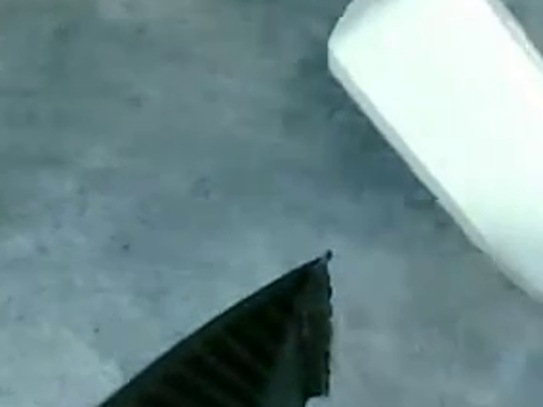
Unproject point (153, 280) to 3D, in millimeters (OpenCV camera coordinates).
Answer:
(-20, 13, 153)

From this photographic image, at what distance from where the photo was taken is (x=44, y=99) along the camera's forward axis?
0.487 feet

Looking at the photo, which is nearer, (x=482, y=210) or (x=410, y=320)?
(x=482, y=210)

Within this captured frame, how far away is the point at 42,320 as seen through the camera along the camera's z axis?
0.158 m

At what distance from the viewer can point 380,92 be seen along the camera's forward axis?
12.2 cm

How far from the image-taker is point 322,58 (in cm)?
14.0

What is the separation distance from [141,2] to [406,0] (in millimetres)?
47

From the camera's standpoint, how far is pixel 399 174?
14.3 centimetres

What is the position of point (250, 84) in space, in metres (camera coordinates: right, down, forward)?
(-0.003, -0.020, 0.143)

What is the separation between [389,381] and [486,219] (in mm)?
41

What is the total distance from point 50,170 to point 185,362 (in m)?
0.057

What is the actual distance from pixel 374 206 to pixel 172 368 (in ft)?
0.171

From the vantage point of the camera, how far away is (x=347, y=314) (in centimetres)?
15.0

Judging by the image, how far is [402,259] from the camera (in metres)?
0.146

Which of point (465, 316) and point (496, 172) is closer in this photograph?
point (496, 172)

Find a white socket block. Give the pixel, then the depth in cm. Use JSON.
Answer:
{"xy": [479, 120], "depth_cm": 12.0}

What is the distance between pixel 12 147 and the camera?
15.1 cm
